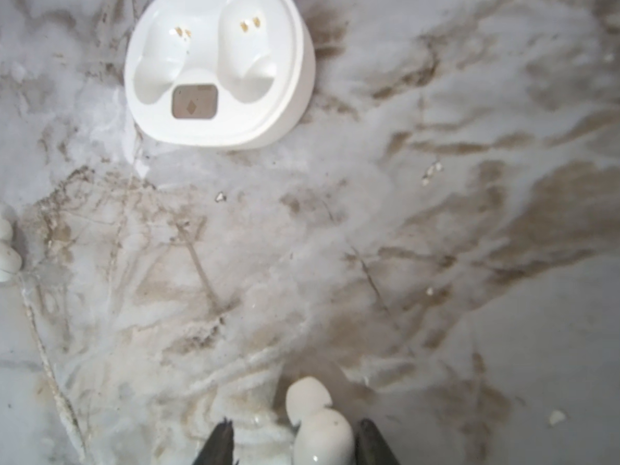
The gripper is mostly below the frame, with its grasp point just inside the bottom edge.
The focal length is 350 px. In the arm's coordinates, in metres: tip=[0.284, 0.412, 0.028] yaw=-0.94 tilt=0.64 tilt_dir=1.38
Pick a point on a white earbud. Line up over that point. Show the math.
White earbud: pixel (322, 452)
Going straight down, the gripper lands at: (296, 442)
Gap right in the image ≈ 0.008 m
Gap up in the image ≈ 0.001 m
Image right, in the arm's axes = (cos(yaw), sin(yaw)) = (cos(-0.94), sin(-0.94)) = (0.590, -0.808)
Image up, in the arm's axes = (-sin(yaw), cos(yaw)) = (0.808, 0.590)
Move = gap right · image right + gap up · image up = 0.008 · (0.590, -0.808) + 0.001 · (0.808, 0.590) = (0.006, -0.006) m
Goal = tip + move = (0.284, 0.412) + (0.006, -0.006) = (0.290, 0.406) m
Distance to move = √(0.006² + (-0.006)²) = 0.008 m
Lined up already (within 0.02 m)? 0.008 < 0.02, so yes
